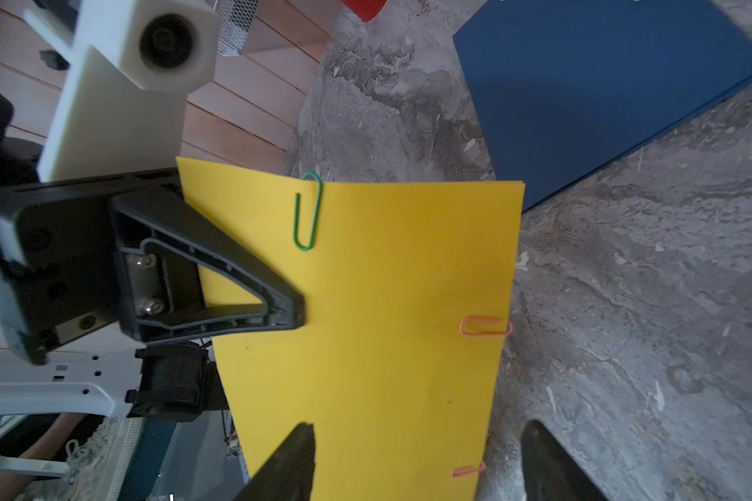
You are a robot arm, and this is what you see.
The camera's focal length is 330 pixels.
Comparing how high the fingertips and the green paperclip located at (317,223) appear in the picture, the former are lower.
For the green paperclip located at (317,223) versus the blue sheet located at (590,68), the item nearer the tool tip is the green paperclip.
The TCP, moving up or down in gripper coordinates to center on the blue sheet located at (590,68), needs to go 3.7 in up.
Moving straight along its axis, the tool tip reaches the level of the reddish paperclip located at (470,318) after 1.5 in.
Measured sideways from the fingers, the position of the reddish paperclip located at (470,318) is 0.7 in to the right.
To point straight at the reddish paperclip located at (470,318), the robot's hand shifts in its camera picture up.
